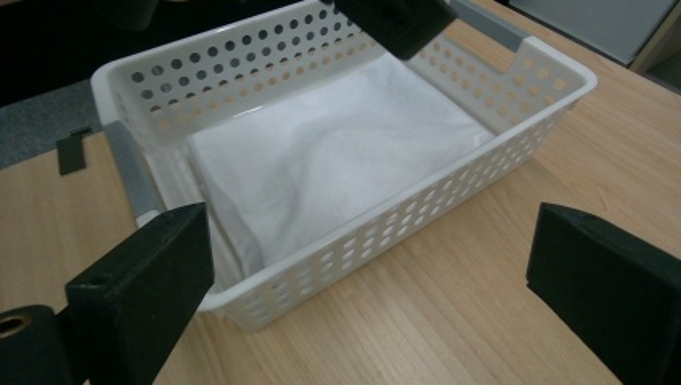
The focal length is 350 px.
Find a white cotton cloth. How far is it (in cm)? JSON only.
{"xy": [304, 162], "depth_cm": 29.0}
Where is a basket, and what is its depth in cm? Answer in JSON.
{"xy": [180, 87], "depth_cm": 28.4}
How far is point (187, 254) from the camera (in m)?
0.08
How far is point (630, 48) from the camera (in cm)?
122.1
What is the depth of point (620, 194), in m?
0.28
